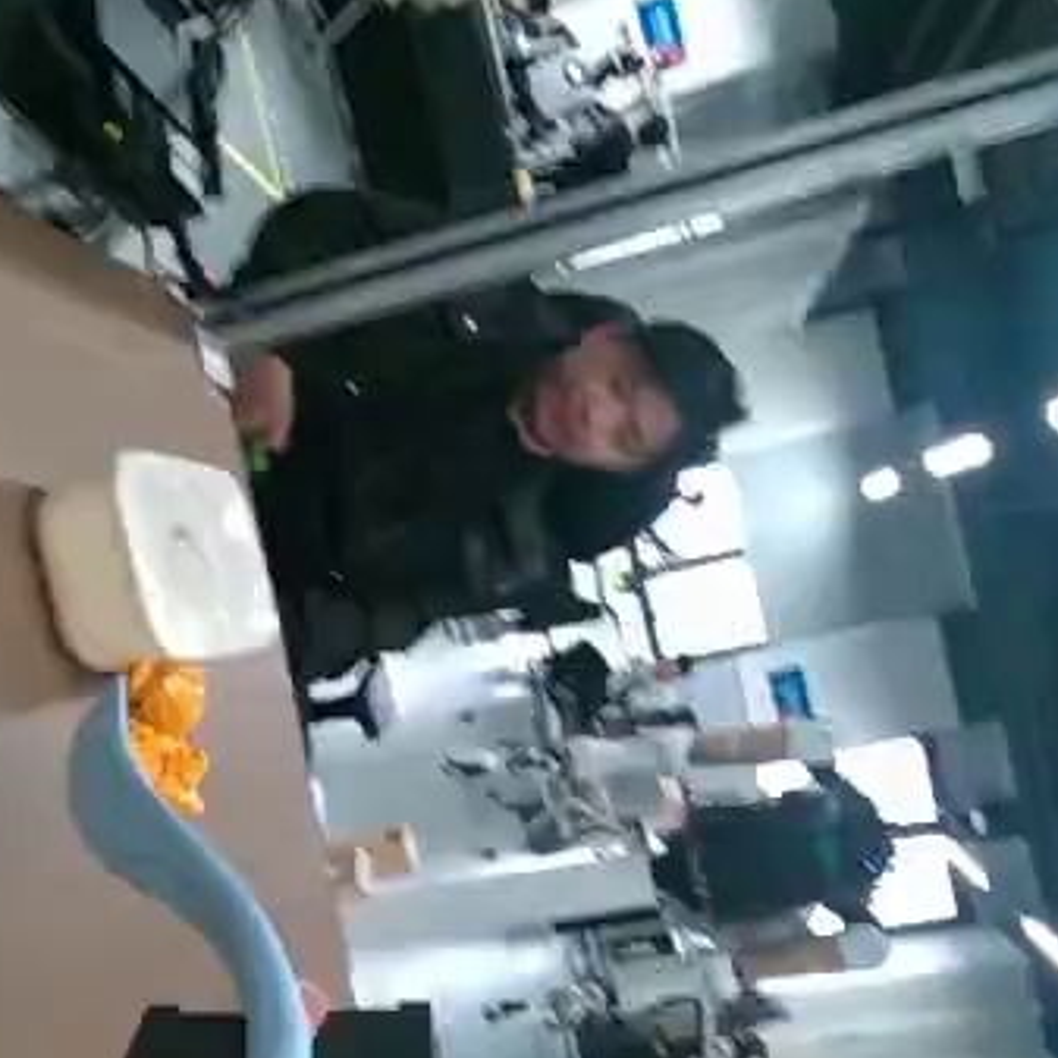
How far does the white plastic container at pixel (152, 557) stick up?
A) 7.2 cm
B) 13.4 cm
A
